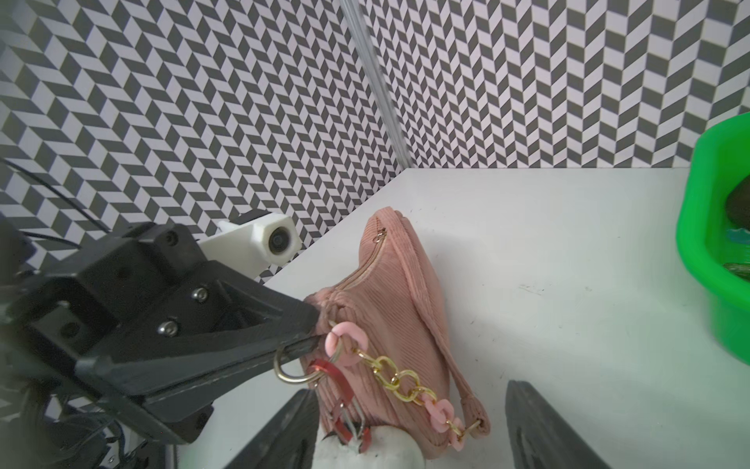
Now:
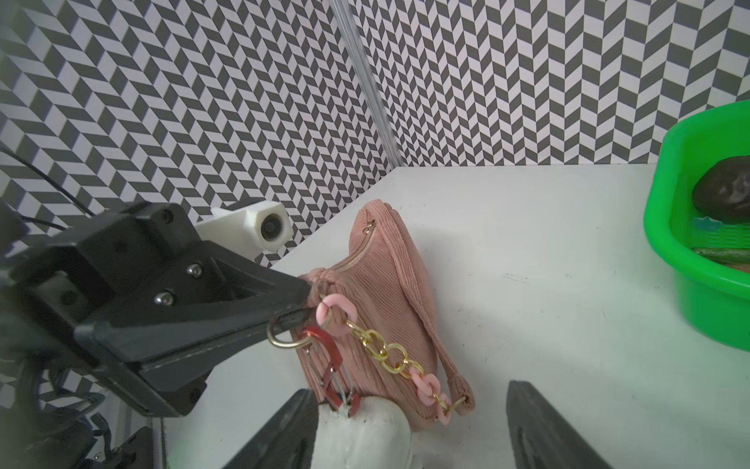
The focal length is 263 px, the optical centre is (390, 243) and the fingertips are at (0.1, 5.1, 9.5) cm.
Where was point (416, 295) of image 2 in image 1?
[427, 309]
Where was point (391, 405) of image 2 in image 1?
[404, 436]
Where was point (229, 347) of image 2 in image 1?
[234, 377]
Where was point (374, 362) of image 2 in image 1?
[385, 390]
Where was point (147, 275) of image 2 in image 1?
[151, 299]
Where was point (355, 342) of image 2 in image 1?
[366, 370]
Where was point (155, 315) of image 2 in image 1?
[158, 349]
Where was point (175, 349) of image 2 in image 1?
[179, 382]
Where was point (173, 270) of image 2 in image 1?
[177, 295]
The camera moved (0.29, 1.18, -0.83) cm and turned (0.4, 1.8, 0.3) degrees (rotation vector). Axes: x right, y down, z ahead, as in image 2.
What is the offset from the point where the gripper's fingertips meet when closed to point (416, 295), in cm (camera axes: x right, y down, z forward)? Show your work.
Match in image 1: (427, 309)
Lens distortion: small, but non-square pixels can throw off triangulation
Depth ≈ 25.3 cm
Right of the camera ≈ 2.5 cm
Down from the camera ≈ 4.7 cm
Offset = (right, down, depth) - fingertips = (2.5, 4.7, 25.3) - (0.1, 5.1, 9.5) = (2.4, -0.4, 15.8) cm
Would closing now pinch that exact spot? no
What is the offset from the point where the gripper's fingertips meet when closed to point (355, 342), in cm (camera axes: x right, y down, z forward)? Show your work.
Match in image 1: (366, 370)
Lens distortion: small, but non-square pixels can throw off triangulation
Depth ≈ 15.2 cm
Right of the camera ≈ -2.0 cm
Down from the camera ≈ 5.4 cm
Offset = (right, down, depth) - fingertips = (-2.0, 5.4, 15.2) - (0.1, 5.1, 9.5) = (-2.1, 0.3, 5.7) cm
Would closing now pinch that exact spot? no
